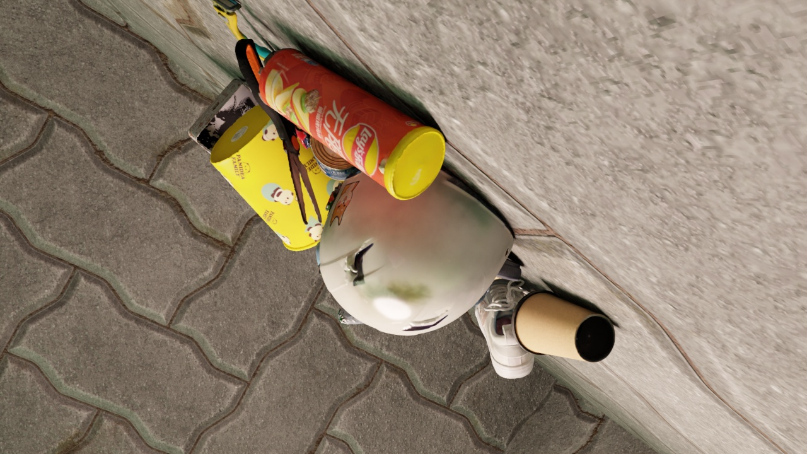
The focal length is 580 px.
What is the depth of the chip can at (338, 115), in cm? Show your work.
Opposite edges: (257, 74), (436, 177)
True size parallel to the image plane ≈ 20.4 cm
Apparent size = √((436 - 257)² + (177 - 74)²) = 207 px
Depth = focal length × true size / apparent size = 580 × 20.4 / 207 = 57.2 cm
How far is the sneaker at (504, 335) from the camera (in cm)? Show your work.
Opposite edges: (497, 278), (509, 378)
True size parallel to the image plane ≈ 16.5 cm
Apparent size = √((509 - 497)² + (378 - 278)²) = 101 px
Depth = focal length × true size / apparent size = 580 × 16.5 / 101 = 94.8 cm
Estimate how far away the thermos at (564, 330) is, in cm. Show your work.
Opposite edges: (513, 319), (615, 333)
True size parallel to the image plane ≈ 13.7 cm
Apparent size = √((615 - 513)² + (333 - 319)²) = 103 px
Depth = focal length × true size / apparent size = 580 × 13.7 / 103 = 77.1 cm
